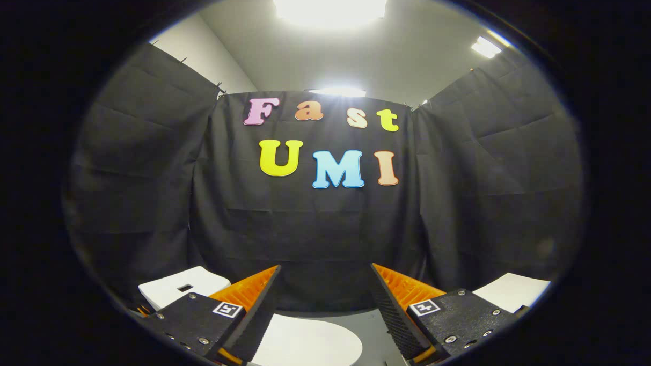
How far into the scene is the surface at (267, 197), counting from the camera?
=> ~1176 mm
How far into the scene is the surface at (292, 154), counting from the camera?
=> ~1294 mm
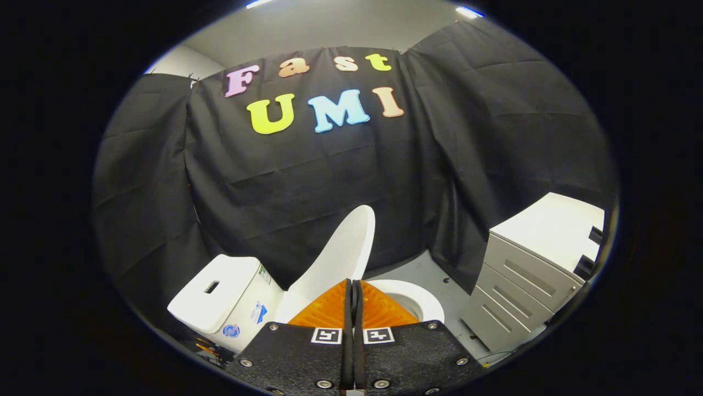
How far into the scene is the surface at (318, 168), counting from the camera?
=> ~1083 mm
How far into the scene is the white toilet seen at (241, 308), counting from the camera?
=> ~279 mm
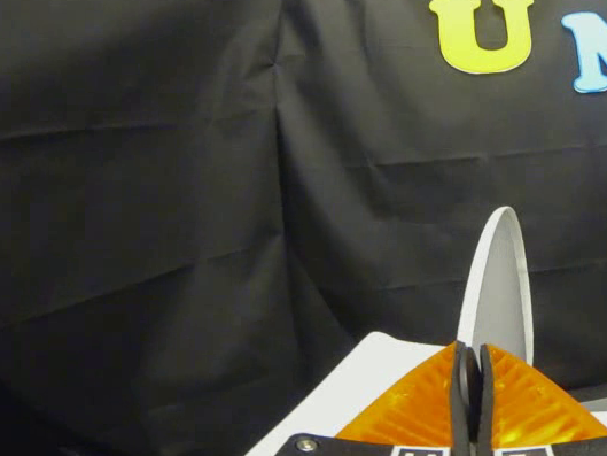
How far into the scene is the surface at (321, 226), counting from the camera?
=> ~1132 mm
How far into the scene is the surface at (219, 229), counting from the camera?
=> ~976 mm
